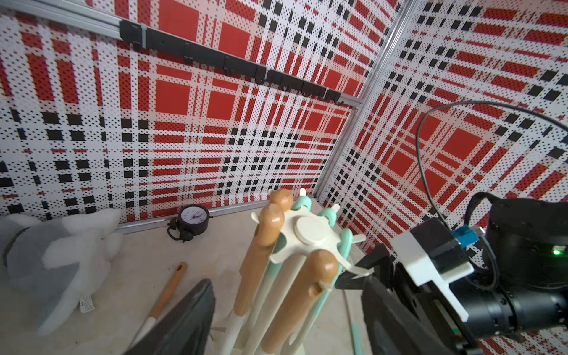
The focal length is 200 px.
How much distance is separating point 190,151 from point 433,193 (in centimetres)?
78.2

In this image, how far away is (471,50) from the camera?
0.58 meters

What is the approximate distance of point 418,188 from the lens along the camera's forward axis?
703mm

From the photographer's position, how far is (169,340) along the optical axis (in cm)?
6.2

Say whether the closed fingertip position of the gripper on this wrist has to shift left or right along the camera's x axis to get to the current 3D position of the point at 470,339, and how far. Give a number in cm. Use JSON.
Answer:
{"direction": "right", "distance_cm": 15.5}

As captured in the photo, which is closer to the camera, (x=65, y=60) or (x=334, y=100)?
(x=65, y=60)

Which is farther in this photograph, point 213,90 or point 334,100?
point 334,100

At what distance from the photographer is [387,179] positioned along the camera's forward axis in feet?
2.57

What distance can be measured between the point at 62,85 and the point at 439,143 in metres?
0.94

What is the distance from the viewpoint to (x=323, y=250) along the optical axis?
0.442ft

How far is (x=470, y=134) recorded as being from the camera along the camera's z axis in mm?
590

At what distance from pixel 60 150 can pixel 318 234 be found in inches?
21.79

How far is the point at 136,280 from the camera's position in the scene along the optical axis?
451mm

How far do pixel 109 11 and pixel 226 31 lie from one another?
0.20 m

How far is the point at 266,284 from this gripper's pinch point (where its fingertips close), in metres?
0.10

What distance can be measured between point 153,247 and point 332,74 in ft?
2.38

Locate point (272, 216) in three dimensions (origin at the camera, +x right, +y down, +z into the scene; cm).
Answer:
(-1.1, 2.9, 15.1)

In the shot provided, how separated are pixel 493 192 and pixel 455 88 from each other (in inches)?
11.97

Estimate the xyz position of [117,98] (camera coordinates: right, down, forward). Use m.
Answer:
(-0.347, -0.147, 0.406)

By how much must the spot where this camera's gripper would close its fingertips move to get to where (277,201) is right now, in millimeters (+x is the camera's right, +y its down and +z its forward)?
(-8, -30, 75)

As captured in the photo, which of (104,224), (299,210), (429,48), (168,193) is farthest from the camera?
(429,48)

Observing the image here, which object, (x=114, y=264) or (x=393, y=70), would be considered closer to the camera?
(x=114, y=264)

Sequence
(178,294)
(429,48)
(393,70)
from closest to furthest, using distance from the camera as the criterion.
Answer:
(178,294) < (429,48) < (393,70)

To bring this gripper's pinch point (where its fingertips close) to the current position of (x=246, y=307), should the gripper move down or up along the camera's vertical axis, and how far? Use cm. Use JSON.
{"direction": "down", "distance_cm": 7.2}

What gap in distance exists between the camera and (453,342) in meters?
0.17

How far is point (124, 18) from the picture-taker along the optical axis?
32.5 centimetres

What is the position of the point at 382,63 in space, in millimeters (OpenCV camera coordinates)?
(358, -396, 752)
